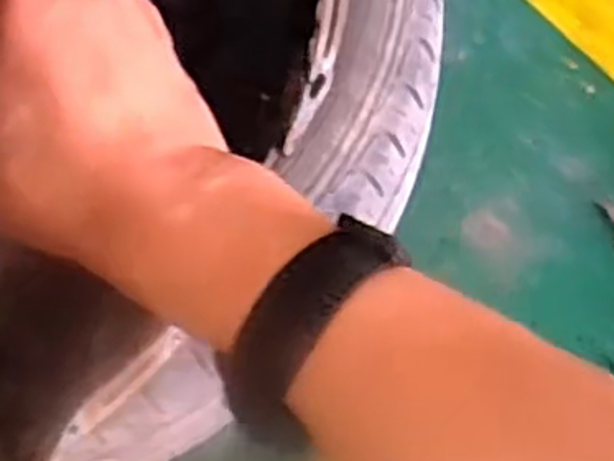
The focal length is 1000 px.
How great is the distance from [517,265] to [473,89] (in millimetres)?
125

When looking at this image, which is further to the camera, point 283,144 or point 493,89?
point 493,89

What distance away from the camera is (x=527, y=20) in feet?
2.301

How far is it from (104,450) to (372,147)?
192 mm

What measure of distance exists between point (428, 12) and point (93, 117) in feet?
0.875

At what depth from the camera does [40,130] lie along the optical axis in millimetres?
313

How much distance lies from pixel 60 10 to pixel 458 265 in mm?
377

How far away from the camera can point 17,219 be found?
317mm

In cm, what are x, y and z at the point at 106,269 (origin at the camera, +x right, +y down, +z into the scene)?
(-6.0, 1.1, 31.1)

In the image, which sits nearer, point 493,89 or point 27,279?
point 27,279

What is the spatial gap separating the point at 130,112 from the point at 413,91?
9.07 inches

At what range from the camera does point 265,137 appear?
1.521 ft

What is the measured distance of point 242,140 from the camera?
0.472 metres

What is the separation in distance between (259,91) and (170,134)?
141 millimetres

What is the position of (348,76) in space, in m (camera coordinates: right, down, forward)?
(0.021, -0.077, 0.499)

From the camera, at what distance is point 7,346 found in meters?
0.443

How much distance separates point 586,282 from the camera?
63.2cm

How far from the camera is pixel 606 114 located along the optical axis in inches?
26.32

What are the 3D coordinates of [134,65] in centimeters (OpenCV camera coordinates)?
(-5.5, -5.3, 32.6)

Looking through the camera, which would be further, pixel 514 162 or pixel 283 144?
pixel 514 162

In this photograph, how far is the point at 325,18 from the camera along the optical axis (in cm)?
43.6
